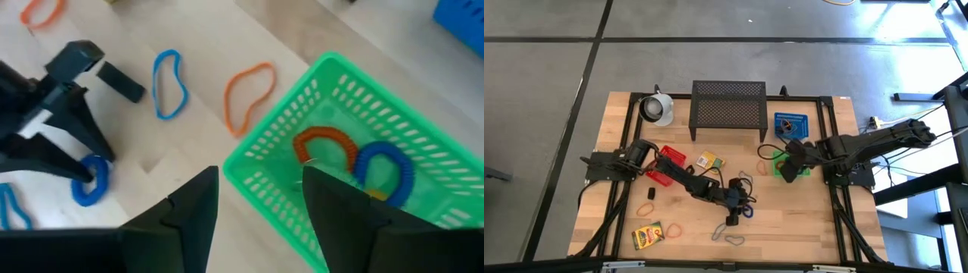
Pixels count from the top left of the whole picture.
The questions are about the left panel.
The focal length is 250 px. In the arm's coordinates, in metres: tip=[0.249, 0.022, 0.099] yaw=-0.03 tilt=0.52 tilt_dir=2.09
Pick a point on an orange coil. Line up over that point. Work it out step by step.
Orange coil: pixel (325, 146)
Going straight down, the gripper lands at: (289, 166)
Gap right in the image ≈ 0.030 m
Gap up in the image ≈ 0.019 m
Image right, in the arm's axes = (cos(yaw), sin(yaw)) = (cos(-0.03), sin(-0.03)) = (1.000, -0.030)
Image up, in the arm's axes = (-sin(yaw), cos(yaw)) = (0.030, 1.000)
Move = gap right · image right + gap up · image up = 0.030 · (1.000, -0.030) + 0.019 · (0.030, 1.000) = (0.031, 0.018) m
New position = tip + move = (0.249, 0.022) + (0.031, 0.018) = (0.280, 0.040) m
Distance to move = √(0.031² + 0.018²) = 0.036 m
Lined up before moving (within 0.02 m)? 0.036 ≥ 0.02, so no
